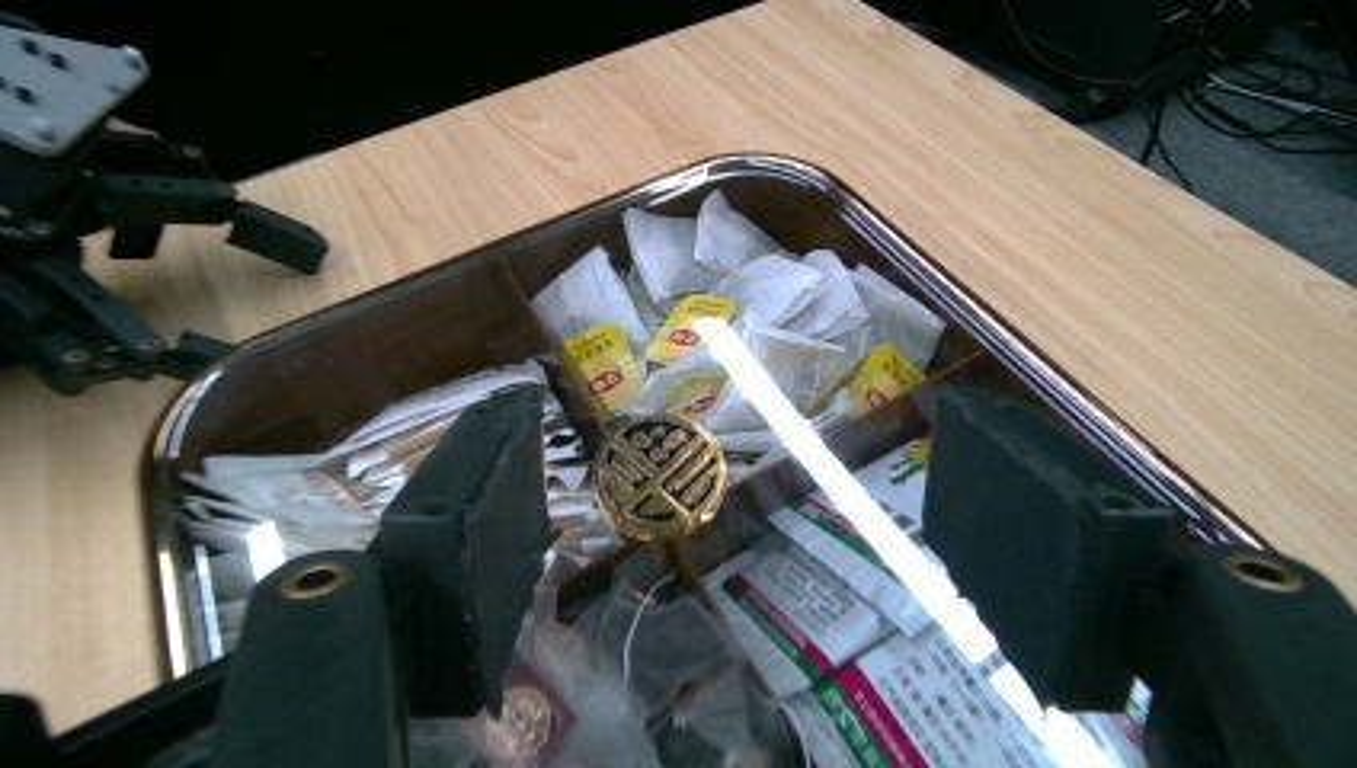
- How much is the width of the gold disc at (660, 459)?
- Close to 1.3 inches.
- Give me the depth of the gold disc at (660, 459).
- Somewhere near 7.0 inches.
